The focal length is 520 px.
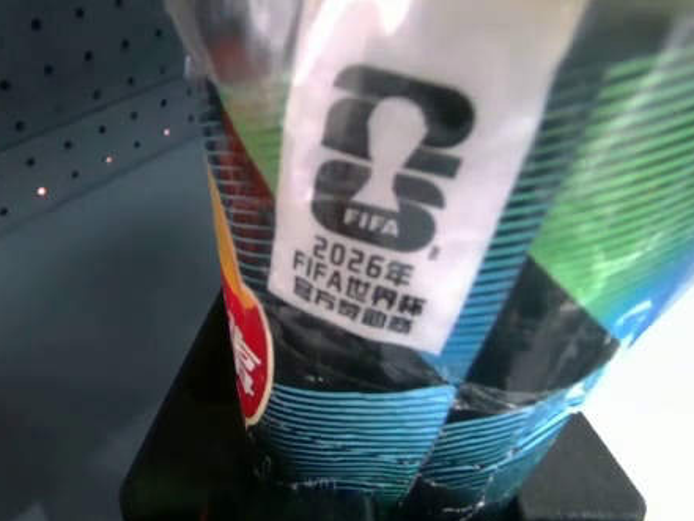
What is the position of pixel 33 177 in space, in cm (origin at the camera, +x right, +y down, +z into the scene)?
(-18.7, -5.0, 29.7)

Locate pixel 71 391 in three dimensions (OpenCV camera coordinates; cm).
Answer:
(-13.7, 6.5, 24.7)

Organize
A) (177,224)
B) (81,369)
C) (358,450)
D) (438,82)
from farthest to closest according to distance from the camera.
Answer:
(177,224) > (81,369) > (358,450) > (438,82)

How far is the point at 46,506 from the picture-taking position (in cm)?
21.1

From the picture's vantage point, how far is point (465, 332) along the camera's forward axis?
5.0cm

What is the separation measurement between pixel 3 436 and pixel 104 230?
0.456ft

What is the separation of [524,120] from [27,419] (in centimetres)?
26.8

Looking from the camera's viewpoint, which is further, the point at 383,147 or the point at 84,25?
the point at 84,25

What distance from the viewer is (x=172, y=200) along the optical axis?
0.352 meters

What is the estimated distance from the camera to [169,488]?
0.067 metres

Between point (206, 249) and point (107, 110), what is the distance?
0.349ft

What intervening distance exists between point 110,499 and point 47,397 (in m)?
0.062

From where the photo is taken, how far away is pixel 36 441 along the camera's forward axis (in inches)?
8.94

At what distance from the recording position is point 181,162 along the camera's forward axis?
0.379 m

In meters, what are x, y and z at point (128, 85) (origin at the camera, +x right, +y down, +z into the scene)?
(-0.138, -0.111, 0.321)

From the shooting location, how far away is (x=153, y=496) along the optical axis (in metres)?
0.066

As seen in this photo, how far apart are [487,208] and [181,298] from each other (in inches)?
11.11

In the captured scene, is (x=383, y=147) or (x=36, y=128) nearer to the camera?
(x=383, y=147)

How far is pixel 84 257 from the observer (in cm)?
30.3

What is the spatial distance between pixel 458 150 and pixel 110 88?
326mm

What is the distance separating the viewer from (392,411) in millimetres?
56

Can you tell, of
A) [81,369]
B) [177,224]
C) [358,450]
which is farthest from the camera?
[177,224]

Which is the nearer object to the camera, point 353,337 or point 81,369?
point 353,337
